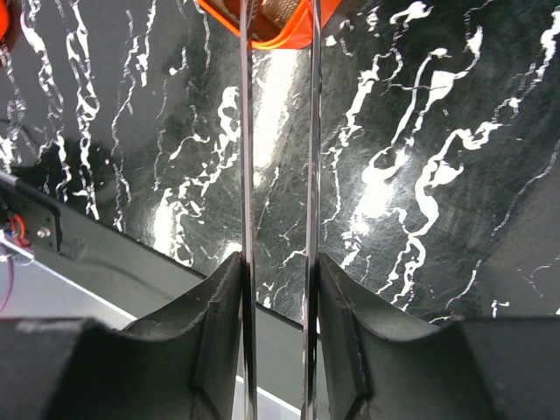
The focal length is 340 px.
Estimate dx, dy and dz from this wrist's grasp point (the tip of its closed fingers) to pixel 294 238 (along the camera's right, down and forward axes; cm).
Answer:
(1.2, 0.3, 16.6)

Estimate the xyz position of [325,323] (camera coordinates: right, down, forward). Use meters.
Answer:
(0.014, 0.037, 0.115)

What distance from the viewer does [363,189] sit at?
0.272 m

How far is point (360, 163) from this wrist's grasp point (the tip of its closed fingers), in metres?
0.143

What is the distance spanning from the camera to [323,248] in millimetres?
308

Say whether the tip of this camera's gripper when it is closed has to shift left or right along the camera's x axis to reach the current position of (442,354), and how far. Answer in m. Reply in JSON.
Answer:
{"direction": "right", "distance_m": 0.020}

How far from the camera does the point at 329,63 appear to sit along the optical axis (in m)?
0.242

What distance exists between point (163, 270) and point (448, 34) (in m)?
0.351

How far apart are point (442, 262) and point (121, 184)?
1.055ft

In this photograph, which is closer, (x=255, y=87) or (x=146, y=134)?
(x=255, y=87)

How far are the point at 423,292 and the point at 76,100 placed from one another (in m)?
0.375

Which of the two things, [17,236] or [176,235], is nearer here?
[176,235]

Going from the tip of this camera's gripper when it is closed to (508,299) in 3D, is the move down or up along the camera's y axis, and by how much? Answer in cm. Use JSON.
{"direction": "down", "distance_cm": 4.8}

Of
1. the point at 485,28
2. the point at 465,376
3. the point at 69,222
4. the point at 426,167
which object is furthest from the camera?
the point at 69,222

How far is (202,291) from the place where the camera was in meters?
0.097

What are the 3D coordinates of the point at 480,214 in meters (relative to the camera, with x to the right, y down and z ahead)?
(0.144, 0.001, 0.248)

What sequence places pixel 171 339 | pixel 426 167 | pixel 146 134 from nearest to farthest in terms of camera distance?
pixel 171 339 < pixel 426 167 < pixel 146 134

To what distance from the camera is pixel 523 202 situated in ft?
0.770

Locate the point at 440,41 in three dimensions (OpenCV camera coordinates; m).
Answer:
(0.099, -0.109, 0.214)

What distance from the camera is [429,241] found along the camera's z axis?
10.66 inches

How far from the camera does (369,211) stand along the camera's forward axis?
278mm

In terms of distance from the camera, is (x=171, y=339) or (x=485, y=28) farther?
(x=485, y=28)

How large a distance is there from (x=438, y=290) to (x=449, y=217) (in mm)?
67

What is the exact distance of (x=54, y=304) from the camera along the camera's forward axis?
51.5 centimetres

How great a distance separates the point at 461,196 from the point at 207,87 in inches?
8.50

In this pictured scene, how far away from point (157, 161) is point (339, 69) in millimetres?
194

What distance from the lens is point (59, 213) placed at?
16.52 inches
